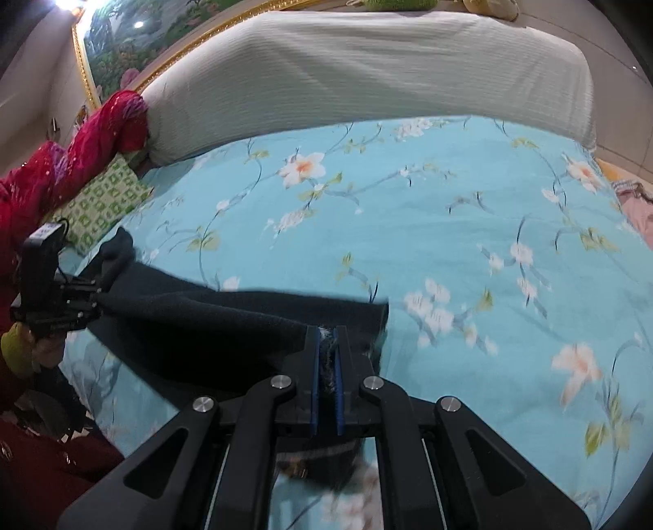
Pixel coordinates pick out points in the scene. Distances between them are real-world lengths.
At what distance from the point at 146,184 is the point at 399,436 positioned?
1.046 m

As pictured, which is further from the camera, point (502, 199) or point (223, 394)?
point (502, 199)

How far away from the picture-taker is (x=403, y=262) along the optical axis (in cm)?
24.0

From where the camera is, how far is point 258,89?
0.506 metres

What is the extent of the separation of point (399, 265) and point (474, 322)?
93 mm

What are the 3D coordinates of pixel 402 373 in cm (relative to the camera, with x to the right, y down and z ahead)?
(5.5, 7.5, 16.3)

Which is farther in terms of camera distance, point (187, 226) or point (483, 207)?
point (187, 226)

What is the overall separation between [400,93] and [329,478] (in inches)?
25.50

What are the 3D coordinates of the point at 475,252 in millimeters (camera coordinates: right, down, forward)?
(152, -16, 221)

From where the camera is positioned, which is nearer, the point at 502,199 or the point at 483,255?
the point at 483,255

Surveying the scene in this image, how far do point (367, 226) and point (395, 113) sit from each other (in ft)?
1.223

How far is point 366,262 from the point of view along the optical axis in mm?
253

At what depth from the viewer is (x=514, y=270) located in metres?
0.191

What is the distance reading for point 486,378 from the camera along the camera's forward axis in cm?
13.8

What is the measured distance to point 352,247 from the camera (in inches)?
10.90

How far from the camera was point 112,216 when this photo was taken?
1.934ft

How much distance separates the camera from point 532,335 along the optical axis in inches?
5.65

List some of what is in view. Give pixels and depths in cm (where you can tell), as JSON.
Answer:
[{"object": "grey ribbed bolster", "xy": [367, 69], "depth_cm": 43.7}, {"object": "pants", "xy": [196, 318]}, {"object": "green patterned pillow", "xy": [102, 204]}, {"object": "red cloth", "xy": [74, 151]}]
